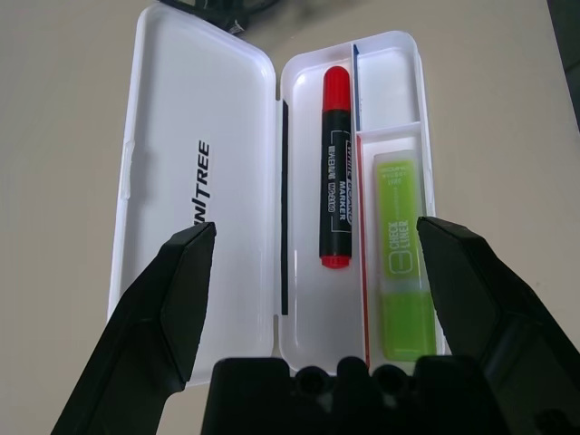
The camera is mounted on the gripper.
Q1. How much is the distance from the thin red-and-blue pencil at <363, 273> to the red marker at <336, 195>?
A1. About 4.6 cm

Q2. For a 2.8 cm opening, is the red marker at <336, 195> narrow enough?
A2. Yes

